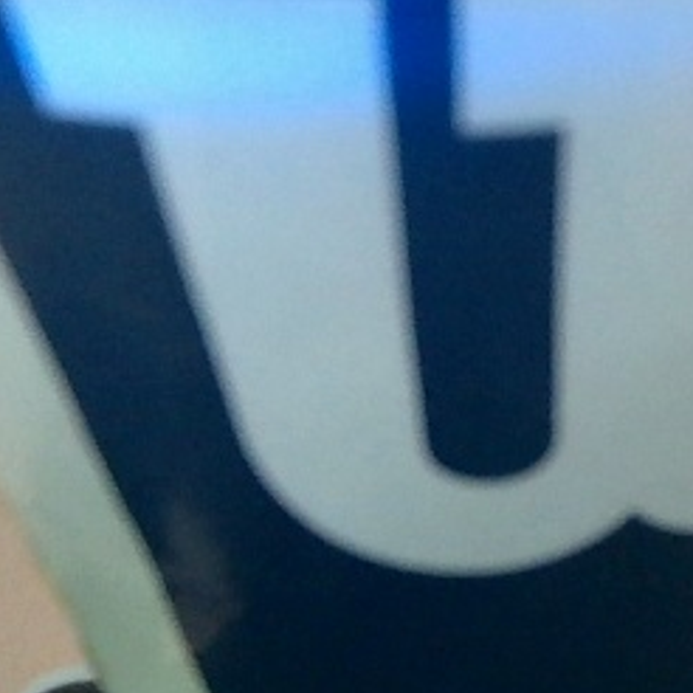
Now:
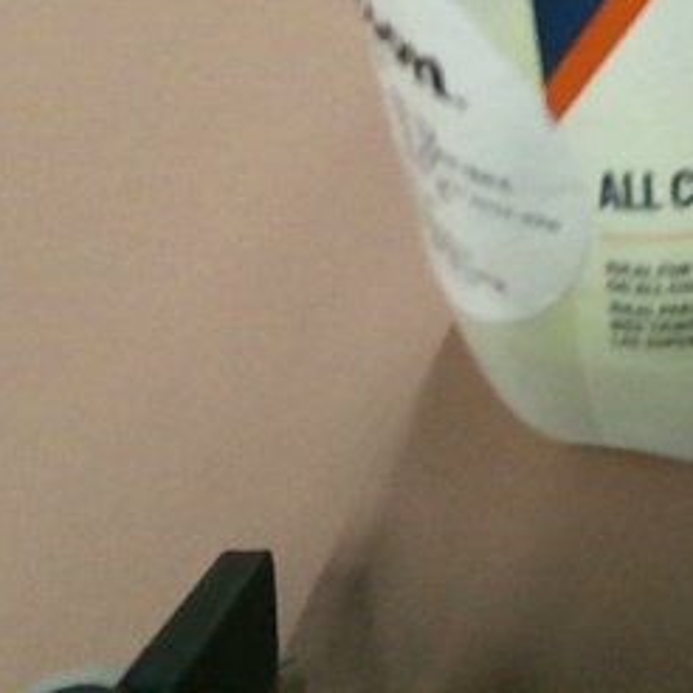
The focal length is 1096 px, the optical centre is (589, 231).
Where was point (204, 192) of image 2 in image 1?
hidden
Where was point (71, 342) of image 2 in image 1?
out of view
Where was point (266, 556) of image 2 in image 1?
on the gripper
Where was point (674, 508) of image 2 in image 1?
out of view
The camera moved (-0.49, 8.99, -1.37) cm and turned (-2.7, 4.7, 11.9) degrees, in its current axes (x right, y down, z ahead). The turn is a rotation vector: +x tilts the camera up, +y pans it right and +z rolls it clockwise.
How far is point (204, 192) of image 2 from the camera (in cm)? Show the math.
Match in image 1: hidden, so can't triangulate
Depth ≈ 22.3 cm
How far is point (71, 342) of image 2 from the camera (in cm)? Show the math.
Match in image 1: out of view, so can't triangulate
Depth ≈ 20.1 cm
